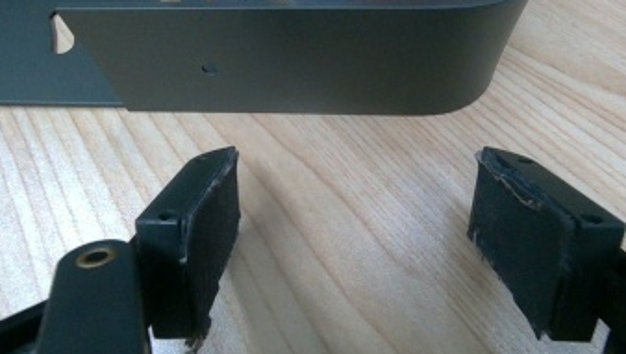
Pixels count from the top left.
Of point (599, 252) and point (176, 126), the shallower in depth is point (599, 252).
Comparing point (371, 262) with point (99, 119), the object at greater depth is point (99, 119).
Point (156, 113) is at a depth of 129 mm.
Point (400, 217) appears at a camera distance of 109 mm.
In camera coordinates, point (104, 191) has a depth of 117 mm.
